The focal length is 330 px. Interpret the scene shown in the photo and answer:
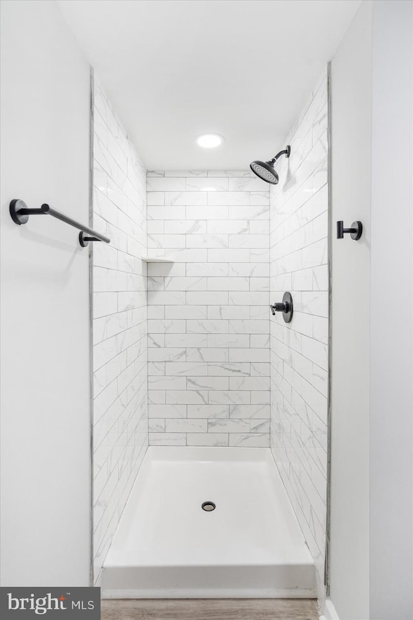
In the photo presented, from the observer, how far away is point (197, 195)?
8.63 ft

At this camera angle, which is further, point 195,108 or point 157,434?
point 157,434

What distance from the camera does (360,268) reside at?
3.57 ft

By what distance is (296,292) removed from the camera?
6.06 ft

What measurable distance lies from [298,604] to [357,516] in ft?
2.39

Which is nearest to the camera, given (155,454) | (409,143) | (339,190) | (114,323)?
(409,143)

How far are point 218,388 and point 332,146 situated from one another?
188cm

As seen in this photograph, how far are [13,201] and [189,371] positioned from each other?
2013 millimetres

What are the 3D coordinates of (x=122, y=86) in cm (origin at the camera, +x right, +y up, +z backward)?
(-39, 102, -154)

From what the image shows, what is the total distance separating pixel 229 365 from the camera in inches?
104

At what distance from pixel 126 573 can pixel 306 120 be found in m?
2.32

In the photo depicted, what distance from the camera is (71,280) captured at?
1187 mm

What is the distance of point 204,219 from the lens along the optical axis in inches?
104

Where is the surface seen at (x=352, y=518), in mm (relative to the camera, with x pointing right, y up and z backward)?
(497, -711, -1143)

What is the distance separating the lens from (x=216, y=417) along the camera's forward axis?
2.66 m

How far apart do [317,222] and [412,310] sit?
2.05 ft

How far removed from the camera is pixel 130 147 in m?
2.09

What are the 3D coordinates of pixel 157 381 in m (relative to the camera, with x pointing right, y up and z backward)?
(-0.39, -0.57, -2.66)

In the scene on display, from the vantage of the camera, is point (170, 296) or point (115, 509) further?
point (170, 296)

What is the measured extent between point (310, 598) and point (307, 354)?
109cm

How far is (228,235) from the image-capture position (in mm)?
2633

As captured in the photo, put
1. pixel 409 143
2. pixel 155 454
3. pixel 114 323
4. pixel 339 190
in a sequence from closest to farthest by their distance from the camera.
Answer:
pixel 409 143, pixel 339 190, pixel 114 323, pixel 155 454

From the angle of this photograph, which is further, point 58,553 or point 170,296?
point 170,296
